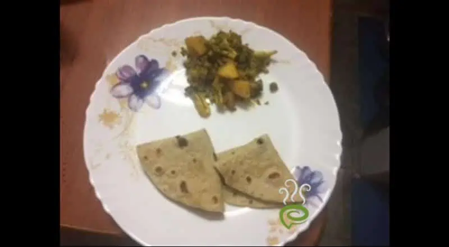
Input: Work out how far the second folded chapati near x=256, y=171 is from the camera's viewpoint. Answer in millimetres.
Output: Around 714 mm.
Input: For this image, determine the depth of the cooked vegetable dish near x=223, y=71. Answer in millimetres.
Output: Around 749 mm.
Input: Tell me if the second folded chapati near x=256, y=171 would slide into a 200 mm opening without touching the sides. Reply YES or NO.
Output: YES.
Input: Planning a pinch grasp on the cooked vegetable dish near x=223, y=71: how wide is it (millimetres)?
Output: Around 91 mm.
Input: gripper aperture needed for the folded chapati near x=184, y=169 (millimetres)?
Output: Around 101 mm.
Input: How far would I have to move to get from the second folded chapati near x=256, y=171 to the cooked vegetable dish near x=223, y=71 in a straight line (millimetres)?
Output: Around 119 mm.
